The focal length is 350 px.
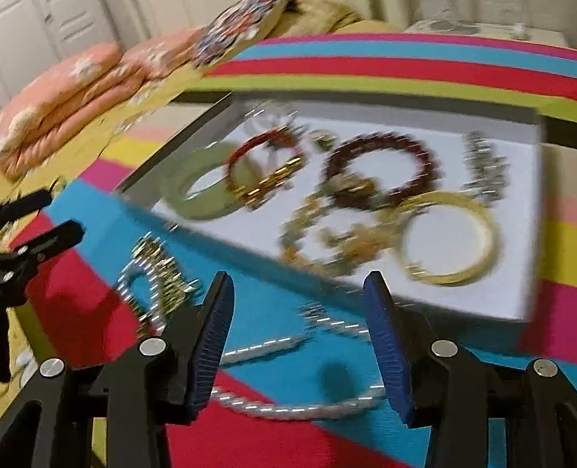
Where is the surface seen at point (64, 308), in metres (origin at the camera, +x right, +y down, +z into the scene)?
(-0.175, 0.063, 0.230)

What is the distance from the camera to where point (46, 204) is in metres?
0.273

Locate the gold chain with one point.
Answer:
[157,276]

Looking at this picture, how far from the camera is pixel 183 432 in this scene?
5.77 inches

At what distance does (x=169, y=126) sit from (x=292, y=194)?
253 mm

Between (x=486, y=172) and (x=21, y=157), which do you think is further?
(x=21, y=157)

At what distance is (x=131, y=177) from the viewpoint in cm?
27.3

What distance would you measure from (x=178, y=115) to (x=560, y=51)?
52.5cm

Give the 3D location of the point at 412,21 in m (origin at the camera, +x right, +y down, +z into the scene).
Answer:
(0.423, -0.711, 0.965)

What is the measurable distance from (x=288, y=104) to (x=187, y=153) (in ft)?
0.349

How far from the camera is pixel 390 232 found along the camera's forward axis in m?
0.187

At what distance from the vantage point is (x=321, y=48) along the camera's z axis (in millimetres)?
471

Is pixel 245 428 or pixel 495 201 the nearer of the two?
pixel 245 428

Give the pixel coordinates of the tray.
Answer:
(465,309)

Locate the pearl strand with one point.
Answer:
[296, 408]

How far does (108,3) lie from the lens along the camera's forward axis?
1.757m

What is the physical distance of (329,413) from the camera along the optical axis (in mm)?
135

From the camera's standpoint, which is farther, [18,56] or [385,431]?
[18,56]

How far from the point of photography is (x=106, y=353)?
0.626ft

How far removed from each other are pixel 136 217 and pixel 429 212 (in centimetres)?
21.7
